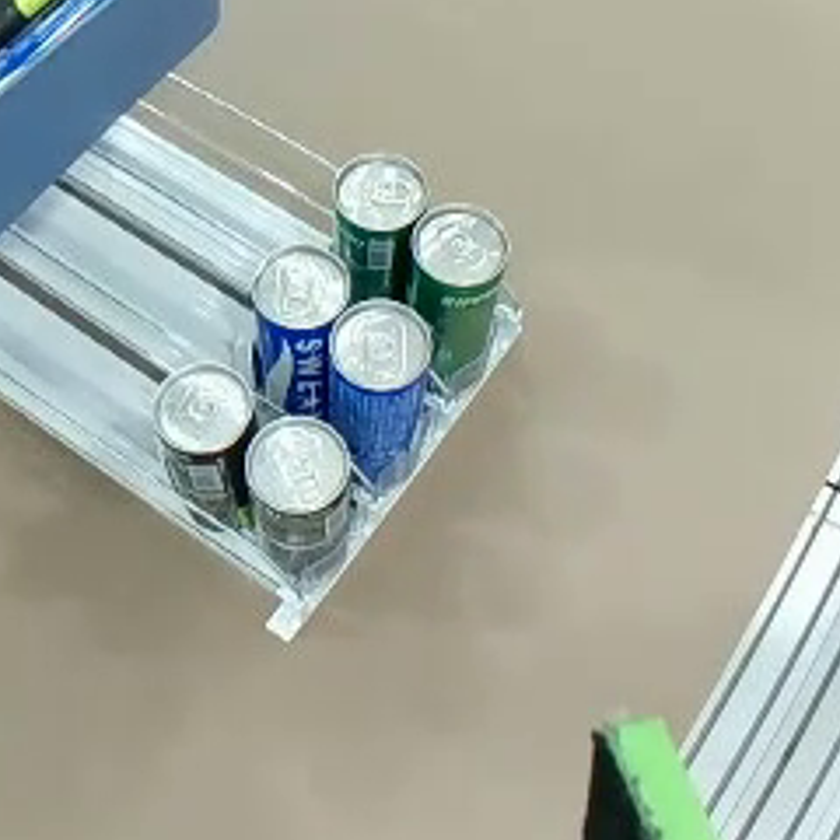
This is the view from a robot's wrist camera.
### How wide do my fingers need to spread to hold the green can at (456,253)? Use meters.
0.048 m

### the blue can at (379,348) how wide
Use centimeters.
4.8 cm

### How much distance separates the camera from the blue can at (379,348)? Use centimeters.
62.8 cm

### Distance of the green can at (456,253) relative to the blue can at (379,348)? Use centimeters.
7.0 cm

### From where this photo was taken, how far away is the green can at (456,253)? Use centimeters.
65.2 cm

